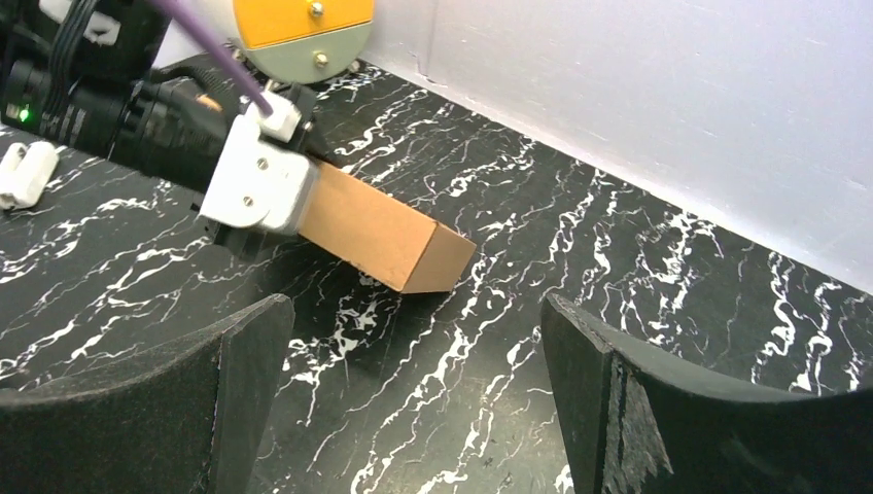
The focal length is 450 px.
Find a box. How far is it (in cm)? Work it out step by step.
Position in the image: (361, 225)
Opposite edges: (364, 272), (400, 203)
Size in pixels = √((400 - 364)² + (272 - 203)²) = 78 px
True size ≈ 6.0 cm
Depth = focal length · true size / size in pixels = 450 · 6.0 / 78 = 34.6 cm
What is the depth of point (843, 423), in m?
0.04
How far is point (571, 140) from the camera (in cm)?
71.2
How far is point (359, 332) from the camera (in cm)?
47.0
